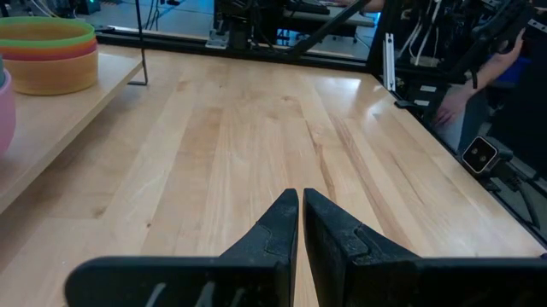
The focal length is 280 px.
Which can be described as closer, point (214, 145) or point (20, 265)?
point (20, 265)

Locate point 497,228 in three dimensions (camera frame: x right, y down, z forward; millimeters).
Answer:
(255, 83, 315)

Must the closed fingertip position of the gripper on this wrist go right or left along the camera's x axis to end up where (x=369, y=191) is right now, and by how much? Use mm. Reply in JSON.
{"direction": "right", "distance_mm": 105}

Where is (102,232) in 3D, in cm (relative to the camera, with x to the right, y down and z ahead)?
(-15.6, 6.9, 24.5)

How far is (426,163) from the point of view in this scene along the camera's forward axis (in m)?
0.410

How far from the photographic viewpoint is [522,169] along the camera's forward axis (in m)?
0.376

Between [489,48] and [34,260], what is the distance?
0.965 m

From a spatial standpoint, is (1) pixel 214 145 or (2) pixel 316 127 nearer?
(1) pixel 214 145

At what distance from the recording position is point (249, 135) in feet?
1.345

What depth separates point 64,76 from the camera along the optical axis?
0.328m

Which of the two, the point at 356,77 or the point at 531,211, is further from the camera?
the point at 356,77

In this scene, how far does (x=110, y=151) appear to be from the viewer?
0.339m

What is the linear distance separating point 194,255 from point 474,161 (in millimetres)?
408

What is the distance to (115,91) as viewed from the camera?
15.28 inches

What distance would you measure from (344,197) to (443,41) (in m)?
0.738

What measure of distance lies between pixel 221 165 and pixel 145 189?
9.1 centimetres

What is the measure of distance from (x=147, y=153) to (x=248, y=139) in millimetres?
135

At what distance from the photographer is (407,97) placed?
789 mm

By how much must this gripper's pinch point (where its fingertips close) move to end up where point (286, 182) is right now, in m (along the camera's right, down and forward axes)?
(0.003, 0.013, 0.223)

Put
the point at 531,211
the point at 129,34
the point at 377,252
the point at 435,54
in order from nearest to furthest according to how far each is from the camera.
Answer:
1. the point at 377,252
2. the point at 531,211
3. the point at 129,34
4. the point at 435,54

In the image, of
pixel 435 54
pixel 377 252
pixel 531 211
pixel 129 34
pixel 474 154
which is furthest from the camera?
pixel 435 54

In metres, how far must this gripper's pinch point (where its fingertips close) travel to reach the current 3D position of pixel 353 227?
0.038

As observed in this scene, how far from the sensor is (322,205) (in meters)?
0.090

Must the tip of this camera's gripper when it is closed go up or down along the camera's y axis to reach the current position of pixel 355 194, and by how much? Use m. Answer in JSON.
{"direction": "down", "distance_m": 0.027}

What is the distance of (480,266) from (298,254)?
23.1cm

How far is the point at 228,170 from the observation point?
337 millimetres

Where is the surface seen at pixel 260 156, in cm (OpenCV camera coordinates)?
(-2.1, 0.1, 37.0)
